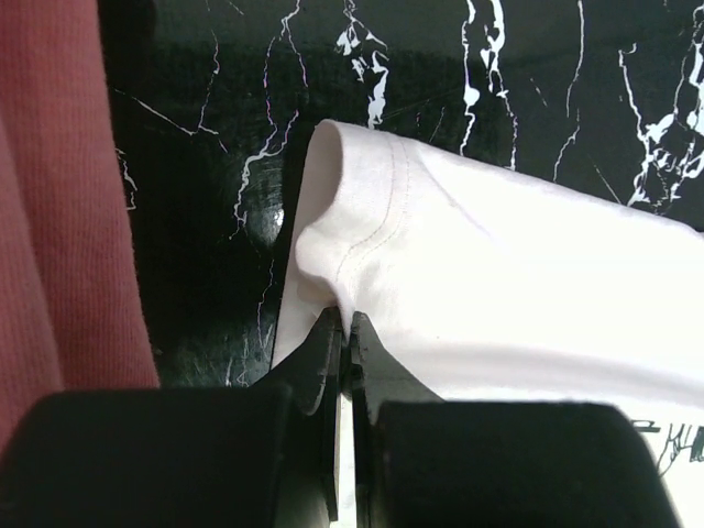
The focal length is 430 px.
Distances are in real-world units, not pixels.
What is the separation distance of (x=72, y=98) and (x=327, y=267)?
0.095 metres

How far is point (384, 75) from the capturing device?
5.95 inches

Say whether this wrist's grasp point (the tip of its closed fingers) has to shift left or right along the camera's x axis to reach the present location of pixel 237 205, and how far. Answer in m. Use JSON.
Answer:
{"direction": "left", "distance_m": 0.037}

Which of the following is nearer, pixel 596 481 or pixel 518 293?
pixel 596 481

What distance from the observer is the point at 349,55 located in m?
0.145

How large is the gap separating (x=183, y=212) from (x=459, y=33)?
0.118 m

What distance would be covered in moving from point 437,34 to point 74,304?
14.7 centimetres

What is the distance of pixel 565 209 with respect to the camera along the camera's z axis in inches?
7.16

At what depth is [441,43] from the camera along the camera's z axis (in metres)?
0.156

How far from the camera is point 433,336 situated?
0.179 meters

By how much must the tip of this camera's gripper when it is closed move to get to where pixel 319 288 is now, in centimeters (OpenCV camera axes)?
(-1.0, -1.2, 0.0)

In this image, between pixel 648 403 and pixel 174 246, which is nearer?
pixel 174 246

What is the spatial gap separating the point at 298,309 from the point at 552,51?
146mm

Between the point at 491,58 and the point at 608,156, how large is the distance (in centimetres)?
8.1

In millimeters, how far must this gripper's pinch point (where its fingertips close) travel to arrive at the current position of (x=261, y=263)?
37

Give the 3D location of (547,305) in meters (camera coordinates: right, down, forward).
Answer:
(0.090, 0.017, 0.199)

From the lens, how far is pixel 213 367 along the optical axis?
0.512ft

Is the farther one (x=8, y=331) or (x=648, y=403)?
(x=648, y=403)

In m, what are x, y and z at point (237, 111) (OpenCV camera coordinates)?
(-0.037, -0.050, 0.137)

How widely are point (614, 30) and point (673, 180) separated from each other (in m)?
0.088

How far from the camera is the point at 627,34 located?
18.5 cm

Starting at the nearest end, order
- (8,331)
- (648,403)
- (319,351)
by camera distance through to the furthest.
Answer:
(8,331), (319,351), (648,403)

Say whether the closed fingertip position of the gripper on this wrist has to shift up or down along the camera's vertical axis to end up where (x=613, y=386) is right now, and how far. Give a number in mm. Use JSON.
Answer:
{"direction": "down", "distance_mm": 47}

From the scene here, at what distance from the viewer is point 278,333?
159 mm

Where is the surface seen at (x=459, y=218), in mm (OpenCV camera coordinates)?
(39, -18, 159)

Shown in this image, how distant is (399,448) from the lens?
32mm

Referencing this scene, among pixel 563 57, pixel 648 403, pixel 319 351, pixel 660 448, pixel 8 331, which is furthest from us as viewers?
pixel 660 448
